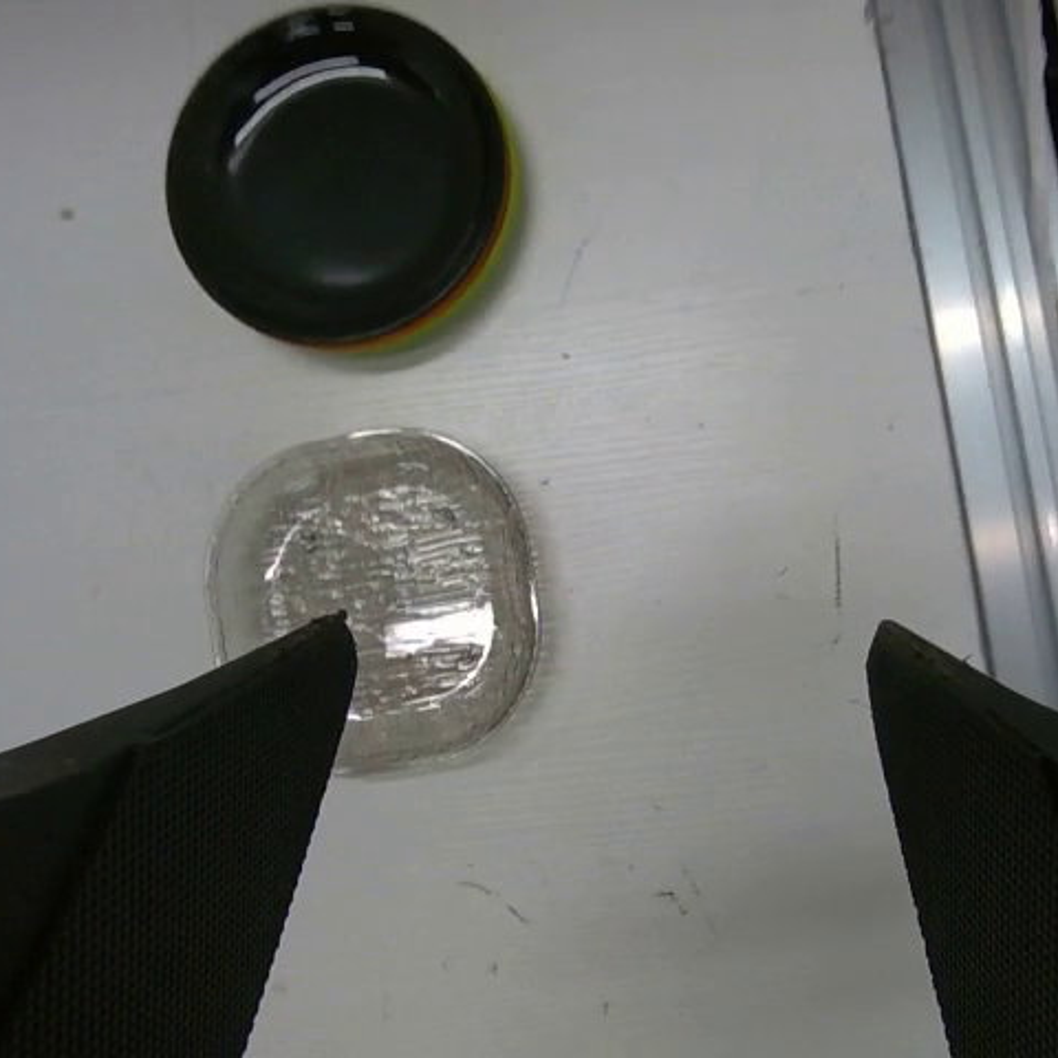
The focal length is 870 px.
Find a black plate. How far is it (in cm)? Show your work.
Pixel: (338, 186)
Endpoints: (192, 271), (480, 79)
Apparent size = √((480 − 192)² + (271 − 79)²) = 346 px
True size ≈ 15.0 cm
Distance = focal length × true size / apparent size = 870 × 15.0 / 346 = 37.7 cm
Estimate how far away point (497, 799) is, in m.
0.379
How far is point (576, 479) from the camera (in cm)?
38.2
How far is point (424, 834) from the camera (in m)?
0.382
